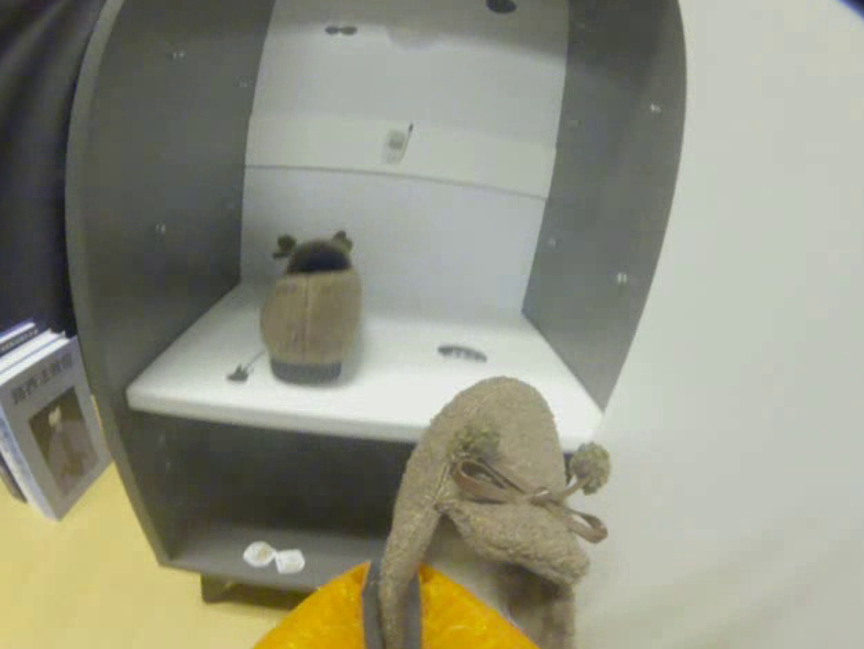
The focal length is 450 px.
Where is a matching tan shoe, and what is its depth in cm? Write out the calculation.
Pixel: (312, 316)
Edge pixels: (261, 305), (361, 309)
Apparent span = √((361 - 261)² + (309 - 305)²) = 100 px
Actual span ≈ 6.8 cm
Depth = focal length × actual span / apparent span = 450 × 6.8 / 100 = 30.6 cm
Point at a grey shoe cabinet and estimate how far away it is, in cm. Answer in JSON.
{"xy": [152, 221], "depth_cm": 26.4}
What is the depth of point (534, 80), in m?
0.377
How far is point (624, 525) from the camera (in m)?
0.257
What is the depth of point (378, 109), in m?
0.401
